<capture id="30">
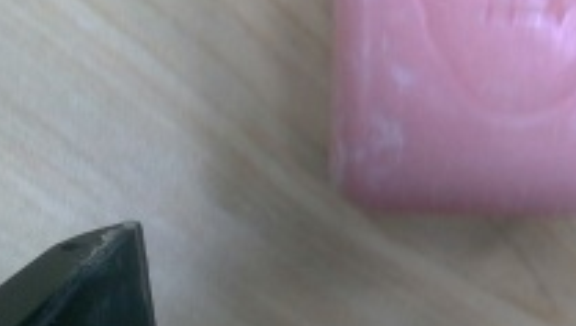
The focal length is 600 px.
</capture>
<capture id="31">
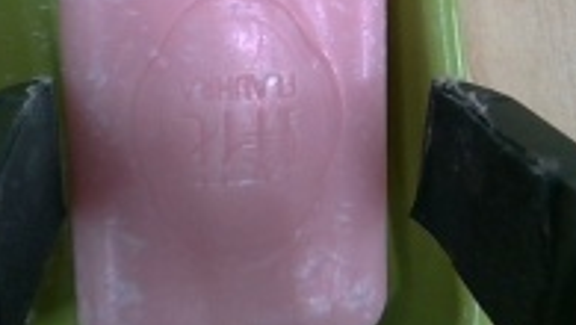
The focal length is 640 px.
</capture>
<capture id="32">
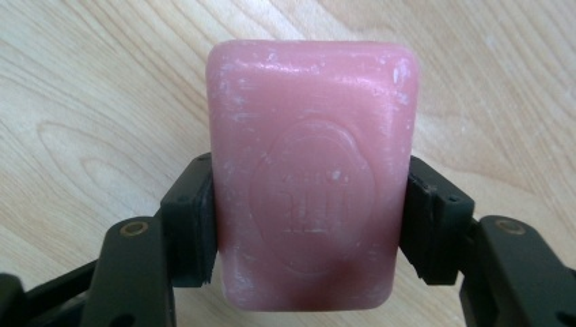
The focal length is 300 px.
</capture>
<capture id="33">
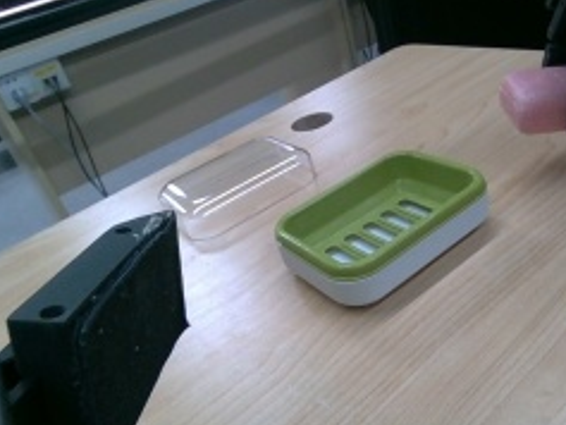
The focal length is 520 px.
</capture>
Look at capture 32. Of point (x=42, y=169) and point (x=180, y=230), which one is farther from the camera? point (x=42, y=169)
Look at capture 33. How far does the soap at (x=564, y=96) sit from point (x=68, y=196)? about 152.6cm
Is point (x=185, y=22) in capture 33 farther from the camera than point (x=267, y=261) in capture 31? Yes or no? yes
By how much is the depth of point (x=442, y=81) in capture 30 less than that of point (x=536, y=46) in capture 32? 4.1cm
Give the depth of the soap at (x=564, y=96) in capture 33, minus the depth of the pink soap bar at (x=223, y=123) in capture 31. 22.8cm
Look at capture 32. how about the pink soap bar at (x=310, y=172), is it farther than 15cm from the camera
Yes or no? no
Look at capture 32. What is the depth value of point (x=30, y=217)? about 12.3cm
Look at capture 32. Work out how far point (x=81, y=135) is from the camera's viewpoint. about 11.8cm
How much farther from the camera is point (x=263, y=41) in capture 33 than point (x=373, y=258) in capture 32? 168.1cm
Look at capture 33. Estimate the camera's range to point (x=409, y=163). about 38.1cm
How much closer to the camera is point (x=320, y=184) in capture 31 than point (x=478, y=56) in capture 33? 51.7cm
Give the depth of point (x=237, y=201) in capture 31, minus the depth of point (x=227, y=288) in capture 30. -2.2cm
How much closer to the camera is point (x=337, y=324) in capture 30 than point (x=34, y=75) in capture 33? 133.9cm
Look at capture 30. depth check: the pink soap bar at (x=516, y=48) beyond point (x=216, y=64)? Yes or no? no
